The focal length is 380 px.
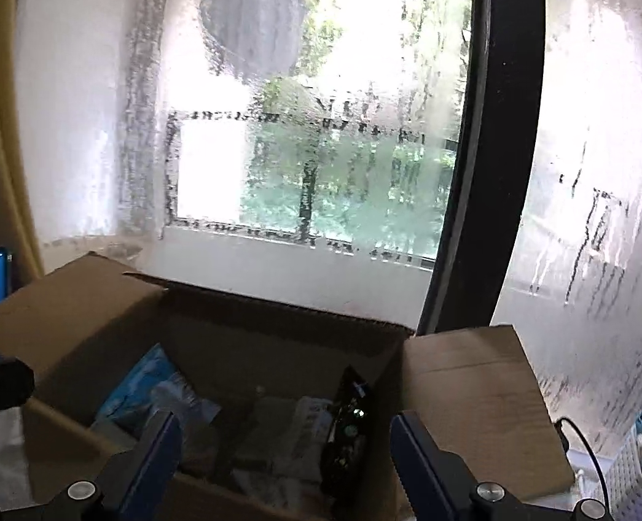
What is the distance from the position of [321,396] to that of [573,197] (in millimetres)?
374

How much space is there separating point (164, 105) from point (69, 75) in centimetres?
19.9

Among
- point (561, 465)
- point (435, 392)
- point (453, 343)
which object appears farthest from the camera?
point (453, 343)

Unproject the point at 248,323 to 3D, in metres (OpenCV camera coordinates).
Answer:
(-0.079, 0.068, 0.404)

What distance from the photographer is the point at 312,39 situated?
0.388 meters

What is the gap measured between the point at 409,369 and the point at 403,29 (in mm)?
365

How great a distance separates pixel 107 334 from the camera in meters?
0.319

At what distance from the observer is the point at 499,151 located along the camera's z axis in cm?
35.0

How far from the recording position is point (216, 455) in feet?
1.057

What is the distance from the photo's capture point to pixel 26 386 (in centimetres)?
10.2

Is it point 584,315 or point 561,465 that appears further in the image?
point 584,315

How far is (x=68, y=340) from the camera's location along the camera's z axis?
27.5 cm

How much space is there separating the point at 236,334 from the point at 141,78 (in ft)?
1.202

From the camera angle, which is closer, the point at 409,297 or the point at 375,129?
the point at 375,129

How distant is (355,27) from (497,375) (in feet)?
1.262

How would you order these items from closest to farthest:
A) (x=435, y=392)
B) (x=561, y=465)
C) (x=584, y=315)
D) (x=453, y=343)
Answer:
1. (x=561, y=465)
2. (x=435, y=392)
3. (x=453, y=343)
4. (x=584, y=315)

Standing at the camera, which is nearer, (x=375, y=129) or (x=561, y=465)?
(x=561, y=465)

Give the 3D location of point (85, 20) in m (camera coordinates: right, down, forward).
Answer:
(-0.337, -0.386, 0.408)

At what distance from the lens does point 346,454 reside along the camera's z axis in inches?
12.57

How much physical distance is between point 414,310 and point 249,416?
243 mm

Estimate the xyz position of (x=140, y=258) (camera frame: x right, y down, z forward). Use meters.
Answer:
(-0.267, -0.009, 0.521)

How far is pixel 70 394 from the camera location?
0.261 m

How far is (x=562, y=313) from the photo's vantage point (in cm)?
39.8
